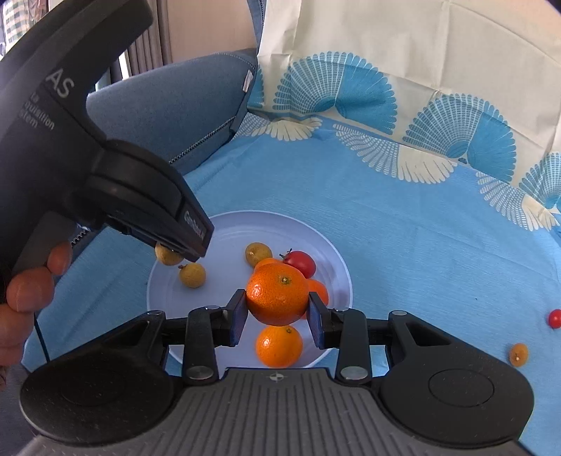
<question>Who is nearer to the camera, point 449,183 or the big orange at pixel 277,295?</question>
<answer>big orange at pixel 277,295</answer>
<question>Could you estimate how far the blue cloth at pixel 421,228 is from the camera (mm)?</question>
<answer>336</answer>
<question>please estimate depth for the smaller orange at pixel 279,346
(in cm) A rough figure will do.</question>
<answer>19</answer>
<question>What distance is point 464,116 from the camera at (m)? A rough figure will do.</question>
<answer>0.39</answer>
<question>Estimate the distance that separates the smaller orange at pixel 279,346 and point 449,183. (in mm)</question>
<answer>420</answer>
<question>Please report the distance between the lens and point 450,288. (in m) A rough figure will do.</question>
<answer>0.27</answer>
